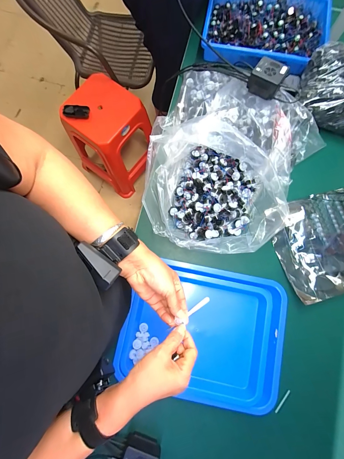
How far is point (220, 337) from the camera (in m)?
0.510
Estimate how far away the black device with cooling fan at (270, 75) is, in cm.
56.3
